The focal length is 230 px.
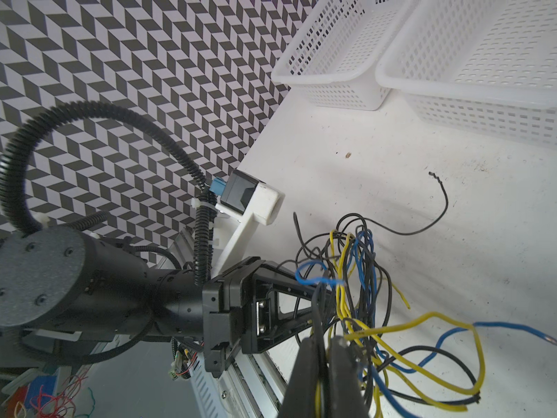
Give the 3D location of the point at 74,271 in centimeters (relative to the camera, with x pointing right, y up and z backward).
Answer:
(-12.4, -3.7, -16.4)

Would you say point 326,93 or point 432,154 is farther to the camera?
point 326,93

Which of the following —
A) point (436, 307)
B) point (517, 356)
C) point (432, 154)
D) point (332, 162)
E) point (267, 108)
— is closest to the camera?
point (517, 356)

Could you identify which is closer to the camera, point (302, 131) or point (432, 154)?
point (432, 154)

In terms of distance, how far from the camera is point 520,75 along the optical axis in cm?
27.5

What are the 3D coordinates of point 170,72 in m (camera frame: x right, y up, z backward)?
(-0.239, 0.289, -0.581)

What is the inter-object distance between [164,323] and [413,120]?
0.423 meters

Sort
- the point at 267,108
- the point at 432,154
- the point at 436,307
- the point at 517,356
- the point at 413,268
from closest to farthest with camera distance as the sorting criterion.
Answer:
the point at 517,356 < the point at 436,307 < the point at 413,268 < the point at 432,154 < the point at 267,108

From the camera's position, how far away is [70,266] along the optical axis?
0.167 metres

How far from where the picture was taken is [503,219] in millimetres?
223

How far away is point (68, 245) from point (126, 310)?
0.060 m

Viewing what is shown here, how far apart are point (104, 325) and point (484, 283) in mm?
341

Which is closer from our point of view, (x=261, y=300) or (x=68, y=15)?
(x=261, y=300)

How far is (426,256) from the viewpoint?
26.6 cm

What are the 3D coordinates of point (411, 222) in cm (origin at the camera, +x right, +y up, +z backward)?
(18.4, -1.8, -29.8)

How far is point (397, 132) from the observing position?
374 millimetres

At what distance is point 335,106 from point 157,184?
47.5 centimetres

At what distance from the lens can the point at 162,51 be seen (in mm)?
562

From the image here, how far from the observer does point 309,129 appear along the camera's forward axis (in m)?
0.564

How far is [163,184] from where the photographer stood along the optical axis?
2.135 feet

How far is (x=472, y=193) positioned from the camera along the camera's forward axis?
0.257 m

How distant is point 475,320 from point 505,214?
116 millimetres

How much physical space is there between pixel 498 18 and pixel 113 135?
29.83 inches
